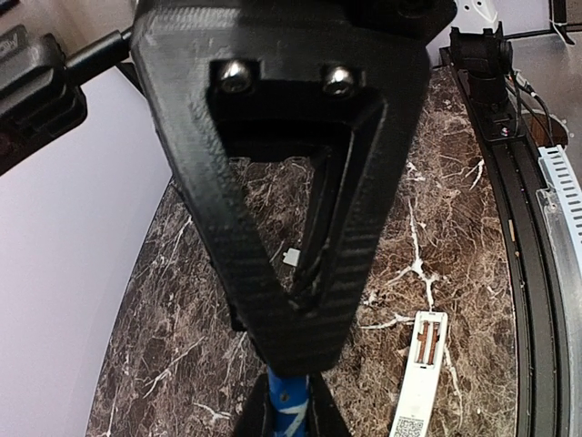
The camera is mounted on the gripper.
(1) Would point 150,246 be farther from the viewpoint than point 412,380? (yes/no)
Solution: Yes.
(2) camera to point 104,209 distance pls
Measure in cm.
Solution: 64.4 cm, roughly.
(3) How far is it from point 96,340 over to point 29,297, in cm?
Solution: It's about 17.9 cm.
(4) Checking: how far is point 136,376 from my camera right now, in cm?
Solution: The camera is 47.1 cm from point 136,376.
